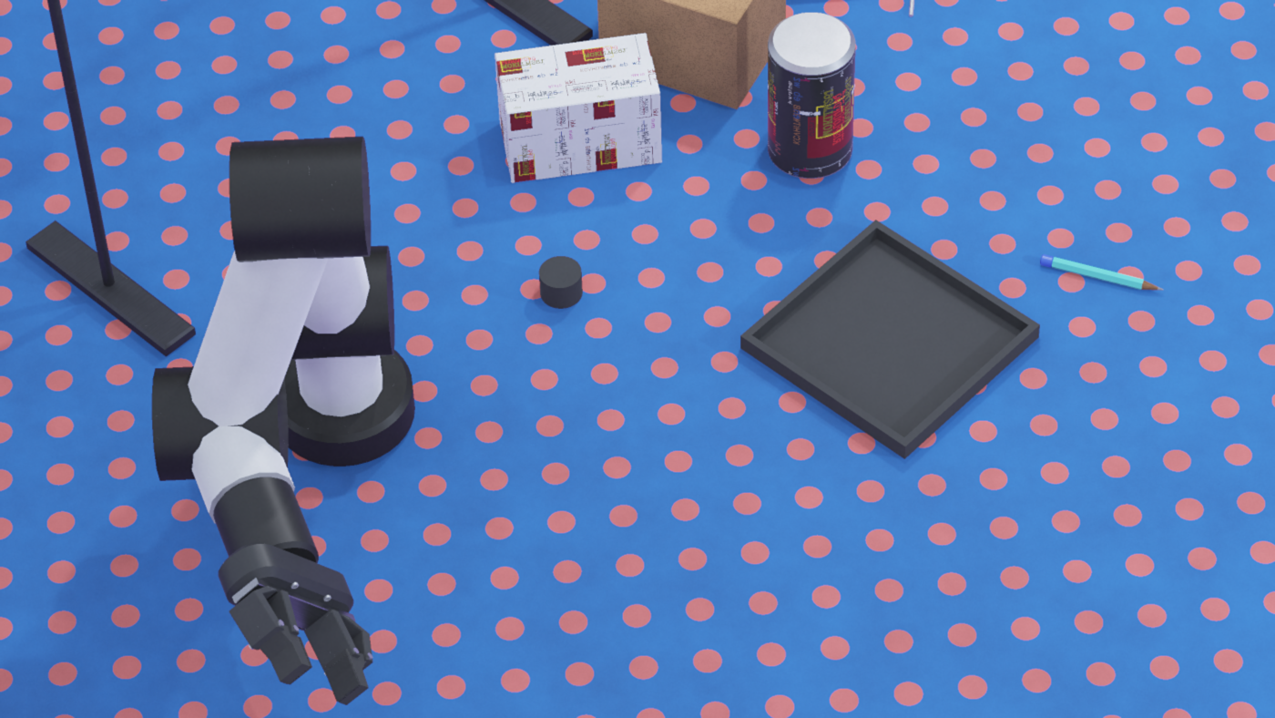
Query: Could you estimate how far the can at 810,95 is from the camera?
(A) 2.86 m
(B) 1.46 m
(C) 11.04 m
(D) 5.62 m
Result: (A) 2.86 m
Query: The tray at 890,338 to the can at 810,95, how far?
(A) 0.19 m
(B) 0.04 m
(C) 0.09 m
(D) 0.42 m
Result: (A) 0.19 m
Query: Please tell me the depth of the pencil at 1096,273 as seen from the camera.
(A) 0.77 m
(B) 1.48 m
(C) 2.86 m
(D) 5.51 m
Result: (C) 2.86 m
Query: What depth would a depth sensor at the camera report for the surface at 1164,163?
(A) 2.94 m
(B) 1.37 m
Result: (A) 2.94 m
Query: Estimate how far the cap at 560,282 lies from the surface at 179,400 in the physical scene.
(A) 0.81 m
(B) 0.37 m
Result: (B) 0.37 m
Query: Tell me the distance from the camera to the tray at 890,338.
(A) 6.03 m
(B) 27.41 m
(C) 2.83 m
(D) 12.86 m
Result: (C) 2.83 m
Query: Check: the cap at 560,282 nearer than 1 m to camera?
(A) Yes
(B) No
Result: (B) No
